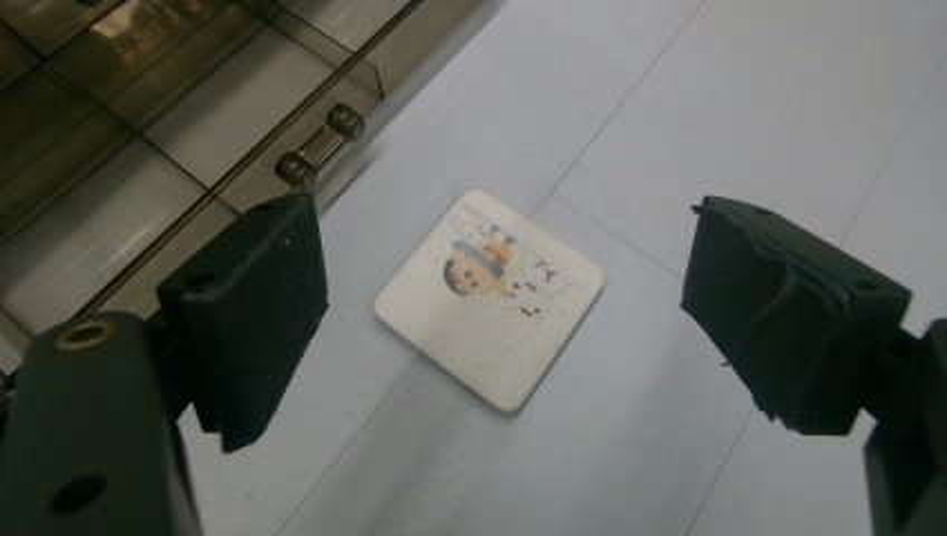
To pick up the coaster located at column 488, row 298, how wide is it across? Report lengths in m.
Close to 0.057 meters.

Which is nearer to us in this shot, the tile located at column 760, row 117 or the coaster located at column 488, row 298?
Looks like the coaster.

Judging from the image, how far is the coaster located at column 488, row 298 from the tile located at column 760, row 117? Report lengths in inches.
Roughly 5.1 inches in a straight line.

